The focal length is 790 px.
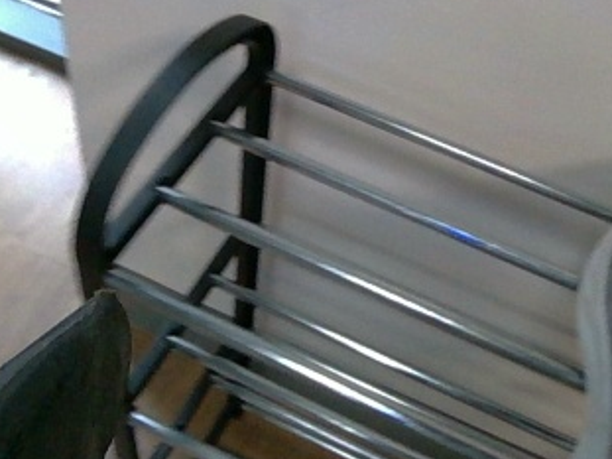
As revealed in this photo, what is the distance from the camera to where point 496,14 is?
0.41 meters

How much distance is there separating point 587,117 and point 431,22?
0.10 meters

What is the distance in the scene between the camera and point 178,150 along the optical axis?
42.1 cm

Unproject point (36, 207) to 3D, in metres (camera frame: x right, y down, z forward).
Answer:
(-0.360, -0.031, 1.088)

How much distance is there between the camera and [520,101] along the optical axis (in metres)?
0.44

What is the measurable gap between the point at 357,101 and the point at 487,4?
11.7 centimetres

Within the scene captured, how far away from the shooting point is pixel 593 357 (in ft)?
1.04

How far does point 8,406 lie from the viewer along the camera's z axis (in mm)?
81

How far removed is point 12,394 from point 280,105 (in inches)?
18.27

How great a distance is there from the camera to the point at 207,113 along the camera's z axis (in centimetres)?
44.0

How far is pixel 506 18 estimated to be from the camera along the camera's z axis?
411 mm

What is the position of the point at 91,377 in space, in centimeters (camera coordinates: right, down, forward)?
(-2.4, 1.6, 9.2)

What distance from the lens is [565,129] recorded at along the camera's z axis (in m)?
0.44

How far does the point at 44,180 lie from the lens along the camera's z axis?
3.668 ft

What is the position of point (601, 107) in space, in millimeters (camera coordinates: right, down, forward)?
(163, -67, 418)

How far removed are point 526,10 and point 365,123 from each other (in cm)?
14.2

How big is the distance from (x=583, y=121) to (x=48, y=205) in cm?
83.2
